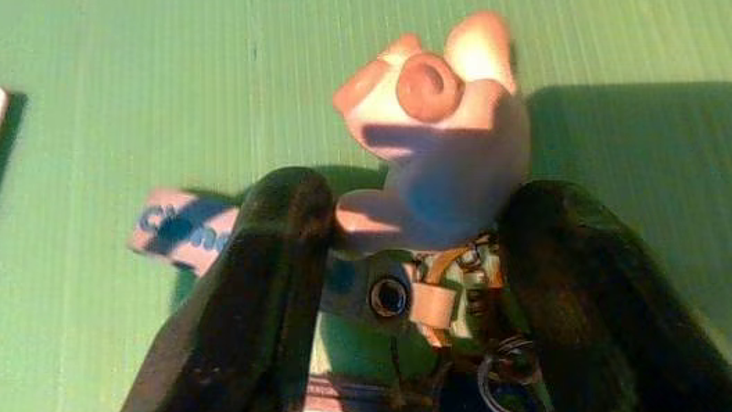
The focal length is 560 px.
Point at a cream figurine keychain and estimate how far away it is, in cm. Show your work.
Pixel: (442, 117)
Opposite edges: (424, 51), (437, 250)
Size in pixels = sqrt((437 - 424)^2 + (250 - 51)^2) = 199 px
Physical size ≈ 3.6 cm
Distance = focal length * physical size / size in pixels = 560 * 3.6 / 199 = 10.1 cm
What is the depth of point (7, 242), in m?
0.14
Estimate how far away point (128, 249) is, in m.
0.12
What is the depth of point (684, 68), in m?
0.11
